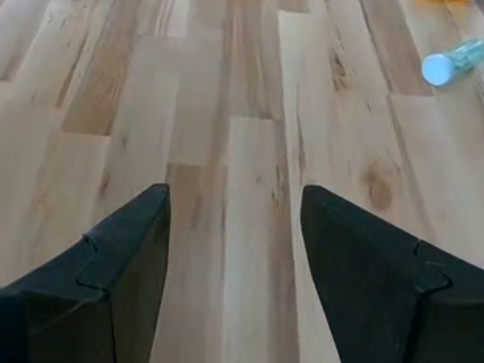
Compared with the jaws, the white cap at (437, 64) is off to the right.
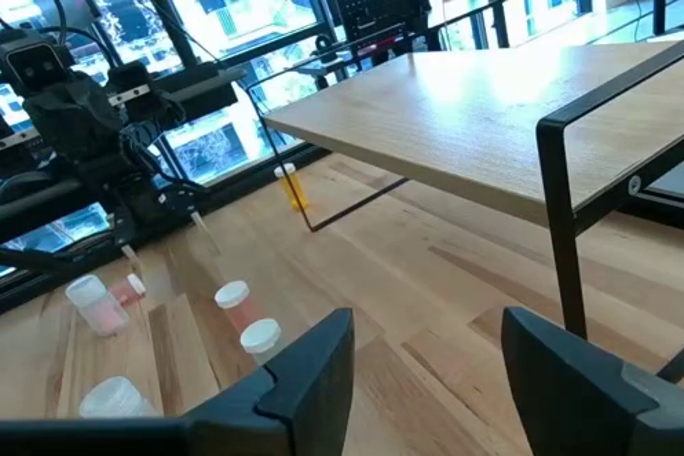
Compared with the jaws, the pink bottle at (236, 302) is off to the left.
